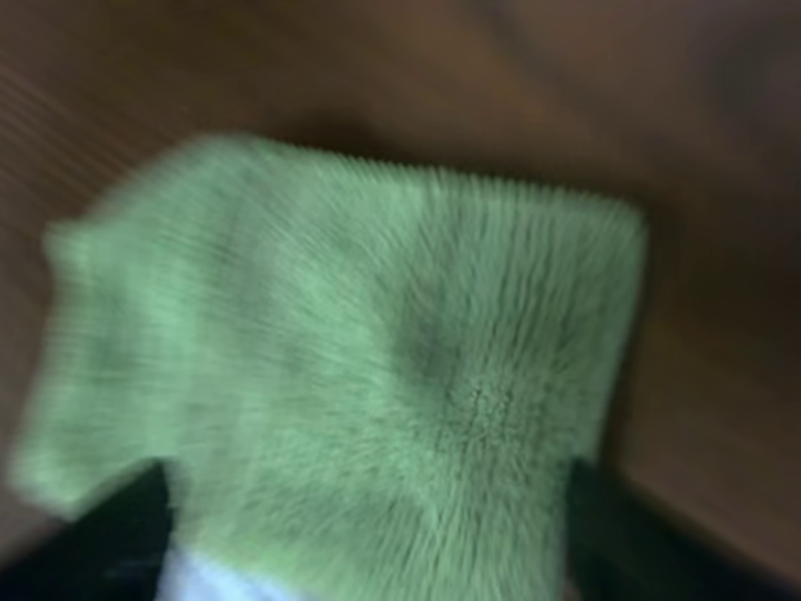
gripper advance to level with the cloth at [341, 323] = 5.7 centimetres
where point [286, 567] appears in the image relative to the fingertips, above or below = below
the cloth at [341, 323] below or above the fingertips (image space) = above
